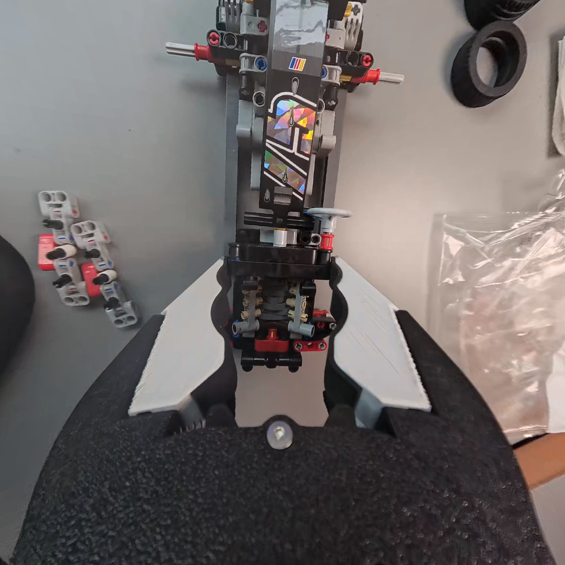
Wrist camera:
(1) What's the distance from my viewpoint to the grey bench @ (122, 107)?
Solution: The depth is 5.6 in.
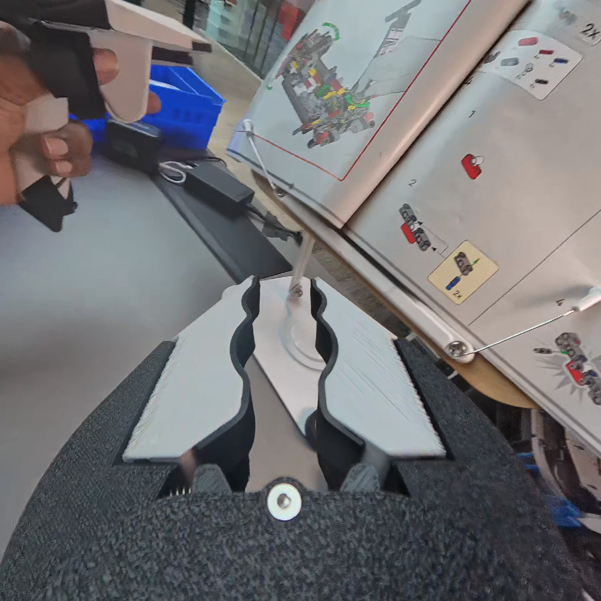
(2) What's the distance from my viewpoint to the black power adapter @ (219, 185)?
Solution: The depth is 19.7 in.
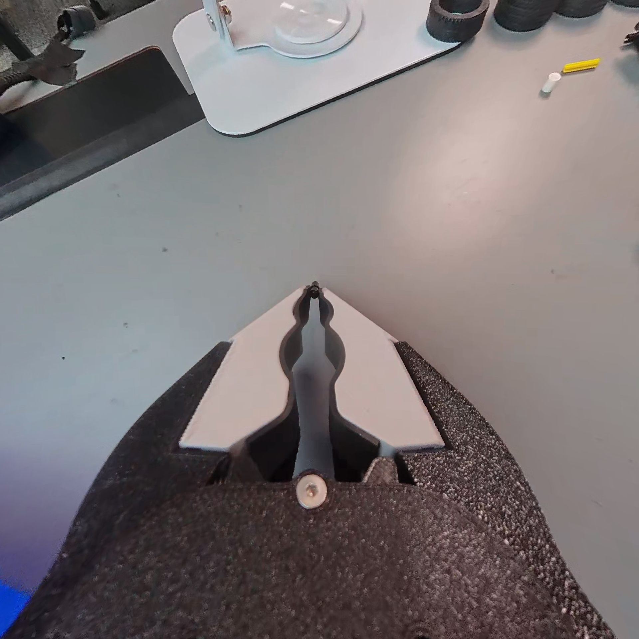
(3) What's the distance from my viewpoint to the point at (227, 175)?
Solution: The depth is 7.8 in.
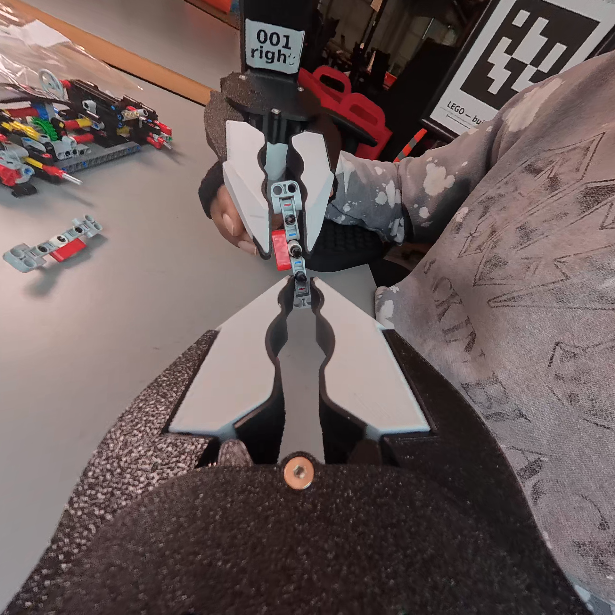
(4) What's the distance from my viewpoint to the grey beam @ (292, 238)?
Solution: The depth is 5.8 in.
